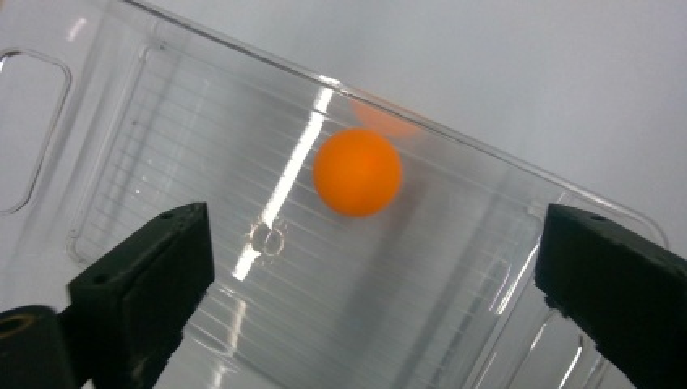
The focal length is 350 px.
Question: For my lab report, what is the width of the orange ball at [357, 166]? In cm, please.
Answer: 3.8 cm

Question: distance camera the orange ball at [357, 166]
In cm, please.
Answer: 15.0 cm

